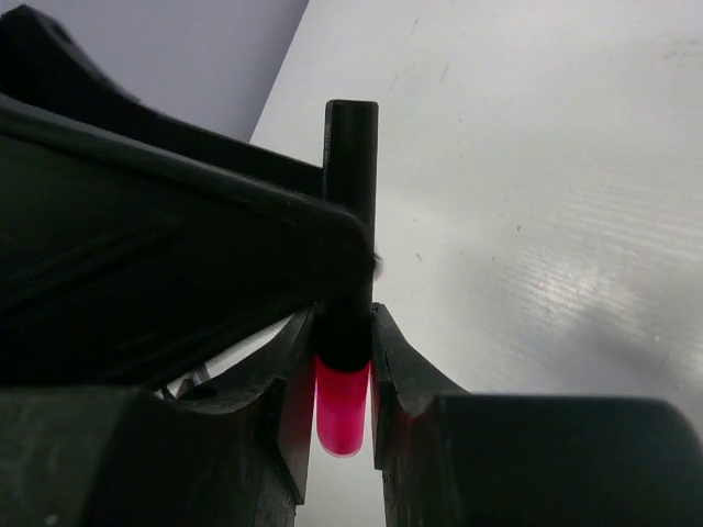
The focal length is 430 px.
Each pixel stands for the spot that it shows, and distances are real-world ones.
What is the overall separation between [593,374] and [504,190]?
0.12 meters

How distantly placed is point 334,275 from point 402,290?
0.23m

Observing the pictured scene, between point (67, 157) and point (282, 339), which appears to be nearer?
point (67, 157)

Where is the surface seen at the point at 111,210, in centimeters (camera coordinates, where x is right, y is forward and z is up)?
(-4.2, 7.2, 0.8)

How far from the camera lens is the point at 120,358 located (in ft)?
0.26

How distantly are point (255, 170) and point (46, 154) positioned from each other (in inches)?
3.61

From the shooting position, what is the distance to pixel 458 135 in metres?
0.31

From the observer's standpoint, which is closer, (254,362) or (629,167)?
(254,362)

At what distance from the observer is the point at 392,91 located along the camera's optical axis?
39.2 centimetres

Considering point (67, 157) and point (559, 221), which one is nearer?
point (67, 157)

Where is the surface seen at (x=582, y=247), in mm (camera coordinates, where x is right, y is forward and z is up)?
(113, 218, 7)

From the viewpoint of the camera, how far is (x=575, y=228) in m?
0.22

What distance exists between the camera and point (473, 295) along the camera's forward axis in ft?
0.85

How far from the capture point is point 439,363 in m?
0.26

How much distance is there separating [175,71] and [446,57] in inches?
17.42

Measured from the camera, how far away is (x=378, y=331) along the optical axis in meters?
0.11

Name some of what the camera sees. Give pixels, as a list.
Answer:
- pink cap (342, 406)

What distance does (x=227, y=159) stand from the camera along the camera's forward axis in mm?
156
